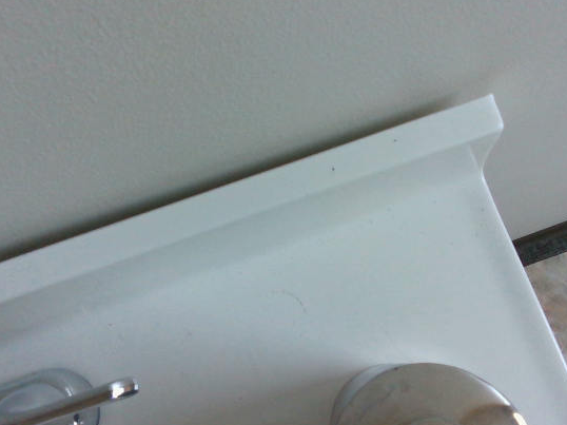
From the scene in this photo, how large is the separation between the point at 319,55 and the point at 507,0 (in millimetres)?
73

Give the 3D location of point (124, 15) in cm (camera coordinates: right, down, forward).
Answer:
(-4.4, -5.5, 17.9)

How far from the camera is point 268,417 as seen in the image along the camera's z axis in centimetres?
33.2

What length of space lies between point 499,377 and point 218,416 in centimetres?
14.7

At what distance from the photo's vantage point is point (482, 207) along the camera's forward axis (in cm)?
35.0

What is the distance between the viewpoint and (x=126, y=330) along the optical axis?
343 millimetres

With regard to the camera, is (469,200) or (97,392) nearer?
(97,392)

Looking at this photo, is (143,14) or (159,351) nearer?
(143,14)

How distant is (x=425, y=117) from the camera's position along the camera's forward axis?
1.015ft

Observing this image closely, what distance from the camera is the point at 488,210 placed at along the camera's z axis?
1.150 ft

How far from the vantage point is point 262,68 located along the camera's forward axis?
22.7 centimetres

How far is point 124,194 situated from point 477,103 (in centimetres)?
17.1

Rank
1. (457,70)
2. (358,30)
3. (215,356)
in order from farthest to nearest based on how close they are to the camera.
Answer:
1. (215,356)
2. (457,70)
3. (358,30)

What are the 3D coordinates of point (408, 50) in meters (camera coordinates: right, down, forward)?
(0.048, -0.063, 0.249)

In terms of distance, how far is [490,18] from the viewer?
0.808ft

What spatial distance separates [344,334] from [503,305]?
0.086 meters

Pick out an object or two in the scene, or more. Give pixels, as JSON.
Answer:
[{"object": "chrome faucet", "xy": [30, 417]}]

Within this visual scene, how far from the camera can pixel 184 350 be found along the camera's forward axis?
34.0cm
